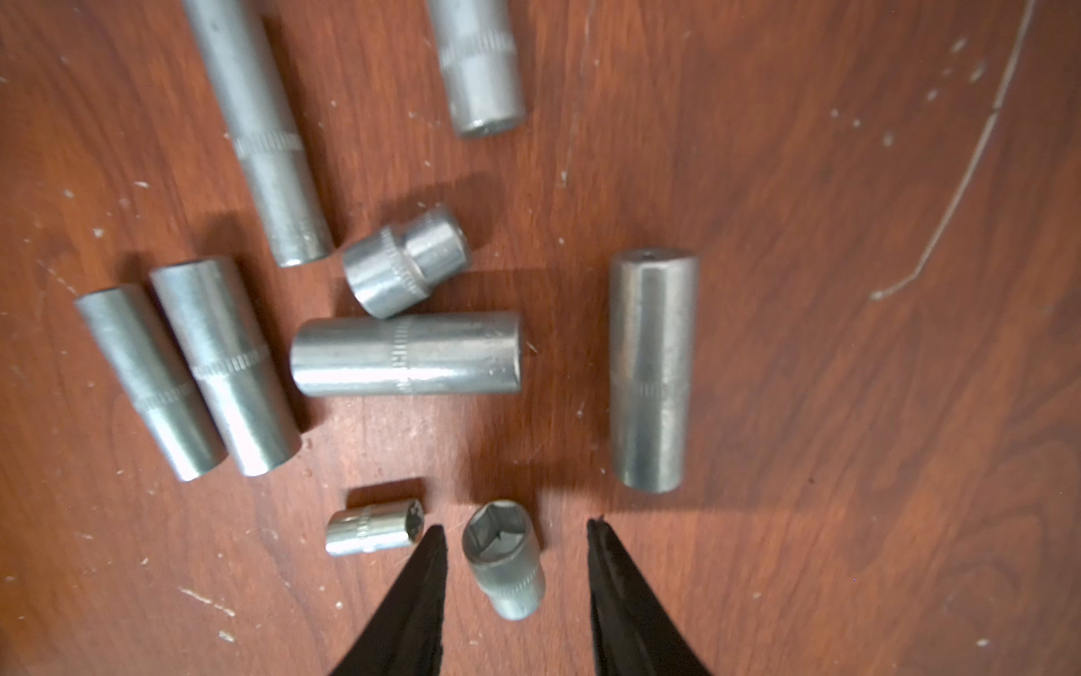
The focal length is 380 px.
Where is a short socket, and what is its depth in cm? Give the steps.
Position in the image: (507, 560)
Edges: (472, 573), (539, 548)
Apparent size = sqrt((539 - 472)**2 + (573 - 548)**2) = 72 px
Physical size ~ 1.7 cm
Distance from the camera = focal length * physical size / apparent size = 380 * 1.7 / 72 = 9.0 cm
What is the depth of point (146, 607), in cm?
12.7
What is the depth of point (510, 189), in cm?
7.9
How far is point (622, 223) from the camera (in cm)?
7.9
